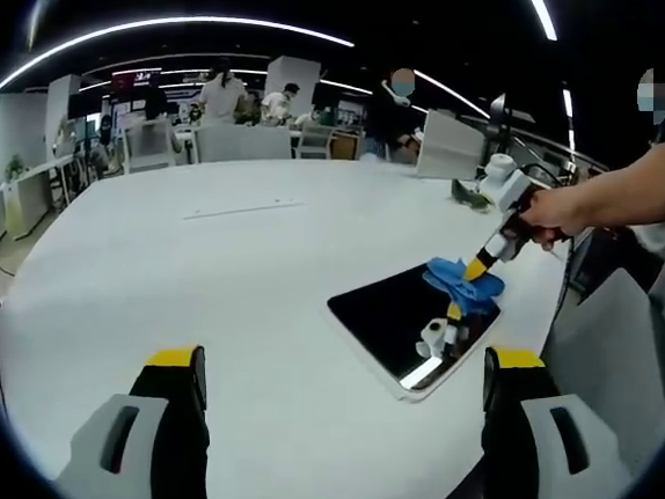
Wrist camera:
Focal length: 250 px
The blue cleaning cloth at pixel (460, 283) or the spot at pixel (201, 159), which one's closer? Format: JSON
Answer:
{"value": "blue cleaning cloth at pixel (460, 283)"}
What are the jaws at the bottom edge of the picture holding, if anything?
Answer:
Nothing, they're open and empty.
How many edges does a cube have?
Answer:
A cube has twelve edges.
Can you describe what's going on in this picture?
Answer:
In a busy office with people in the background, a hand-held tool with yellow tips presses a blue cloth onto a shiny black panel on a white table, seen from between a gripper's open jaws.
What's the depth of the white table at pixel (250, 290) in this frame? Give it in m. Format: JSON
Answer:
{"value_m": 0.315}
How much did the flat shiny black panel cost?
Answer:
The photo can't tell its price.
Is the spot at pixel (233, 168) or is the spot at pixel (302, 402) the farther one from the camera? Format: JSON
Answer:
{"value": "spot at pixel (233, 168)"}
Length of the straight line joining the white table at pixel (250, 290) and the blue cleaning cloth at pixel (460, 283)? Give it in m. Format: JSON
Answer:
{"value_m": 0.306}
